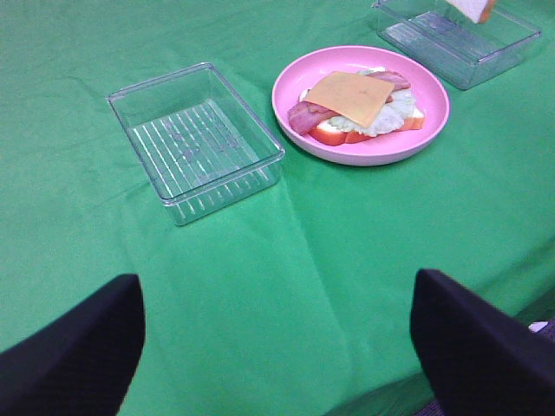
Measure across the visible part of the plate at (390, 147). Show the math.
Real size ≈ 20.7 cm
Edge pixels: (273, 105), (448, 105)
Size in pixels = 448 − 273 = 175 px
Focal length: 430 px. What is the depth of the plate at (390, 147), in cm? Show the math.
Distance = focal length × real size ÷ size in pixels = 430 × 20.7 ÷ 175 = 50.9 cm
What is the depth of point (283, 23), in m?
0.695
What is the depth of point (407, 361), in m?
0.349
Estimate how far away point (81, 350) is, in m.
0.086
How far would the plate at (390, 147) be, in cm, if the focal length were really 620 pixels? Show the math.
Distance = focal length × real size ÷ size in pixels = 620 × 20.7 ÷ 175 = 73.3 cm
